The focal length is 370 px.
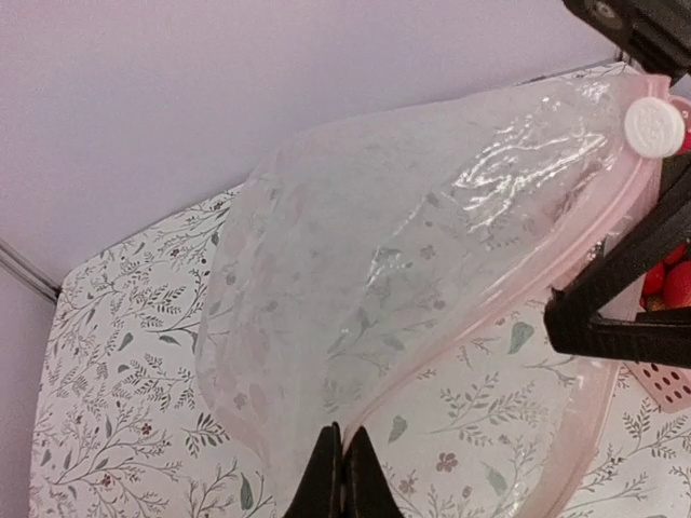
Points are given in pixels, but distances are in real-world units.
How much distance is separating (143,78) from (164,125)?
76mm

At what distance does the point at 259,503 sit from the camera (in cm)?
26.4

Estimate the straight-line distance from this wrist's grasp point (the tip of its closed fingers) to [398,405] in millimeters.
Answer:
211

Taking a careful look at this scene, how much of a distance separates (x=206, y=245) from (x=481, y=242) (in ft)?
1.133

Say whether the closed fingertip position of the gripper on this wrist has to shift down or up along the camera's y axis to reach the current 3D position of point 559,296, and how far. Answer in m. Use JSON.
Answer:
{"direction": "up", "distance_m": 0.039}

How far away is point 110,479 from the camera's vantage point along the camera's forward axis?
1.010 feet

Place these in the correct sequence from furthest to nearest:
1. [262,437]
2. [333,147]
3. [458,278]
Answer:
[333,147]
[458,278]
[262,437]

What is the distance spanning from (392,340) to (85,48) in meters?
0.489

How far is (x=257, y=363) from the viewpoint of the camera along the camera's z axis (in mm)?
342

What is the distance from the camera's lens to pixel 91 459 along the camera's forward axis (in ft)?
1.080

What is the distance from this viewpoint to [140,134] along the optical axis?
0.439 m

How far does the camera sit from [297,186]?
0.487 m

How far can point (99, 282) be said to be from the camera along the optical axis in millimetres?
516

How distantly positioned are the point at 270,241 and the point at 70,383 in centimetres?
36.7

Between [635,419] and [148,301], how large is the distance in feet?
1.820

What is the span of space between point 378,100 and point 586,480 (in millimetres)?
505

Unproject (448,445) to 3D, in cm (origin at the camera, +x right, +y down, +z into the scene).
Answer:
(8.3, 14.9, 25.3)

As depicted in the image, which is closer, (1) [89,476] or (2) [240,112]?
(1) [89,476]

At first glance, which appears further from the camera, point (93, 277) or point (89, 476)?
point (93, 277)

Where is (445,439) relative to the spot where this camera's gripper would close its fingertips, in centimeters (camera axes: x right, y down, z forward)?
(8.1, 9.4, 16.3)

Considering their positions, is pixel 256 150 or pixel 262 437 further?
pixel 256 150

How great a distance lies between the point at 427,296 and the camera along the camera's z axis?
0.345m

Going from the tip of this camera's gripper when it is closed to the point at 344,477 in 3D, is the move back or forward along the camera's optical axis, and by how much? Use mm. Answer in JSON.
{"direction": "back", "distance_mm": 22}

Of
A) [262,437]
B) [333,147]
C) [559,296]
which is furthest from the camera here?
[333,147]

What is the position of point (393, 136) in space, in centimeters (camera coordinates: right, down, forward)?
(7.0, -15.9, 47.6)

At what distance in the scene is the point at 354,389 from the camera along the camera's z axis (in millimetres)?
307

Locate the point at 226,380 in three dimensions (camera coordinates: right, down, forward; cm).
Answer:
(-11.6, 12.6, 34.2)
